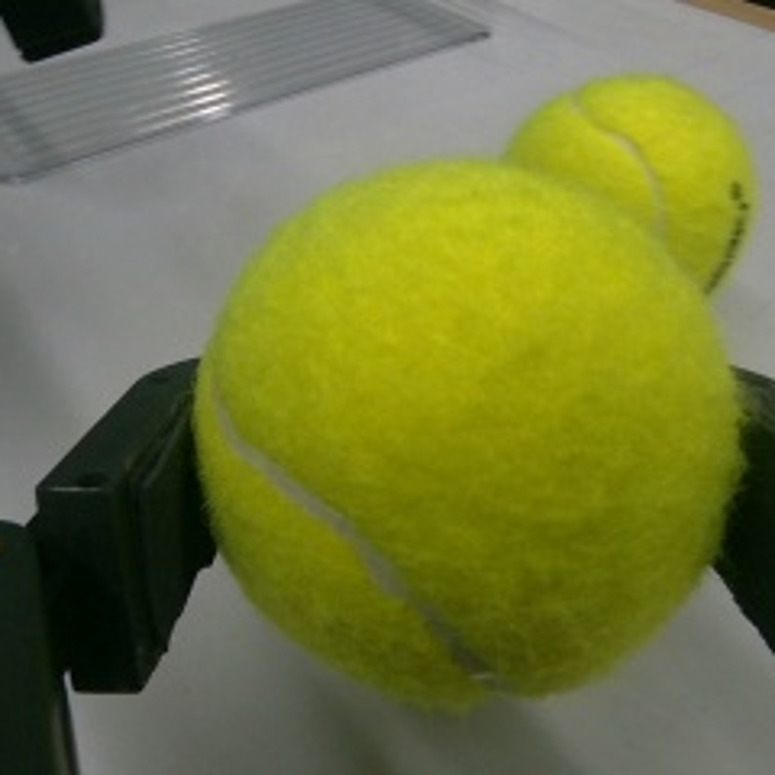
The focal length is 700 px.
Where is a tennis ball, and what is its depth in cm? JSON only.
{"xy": [466, 411], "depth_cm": 6.2}
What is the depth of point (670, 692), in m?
0.13
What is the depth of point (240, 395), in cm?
7.0
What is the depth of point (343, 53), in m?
0.33
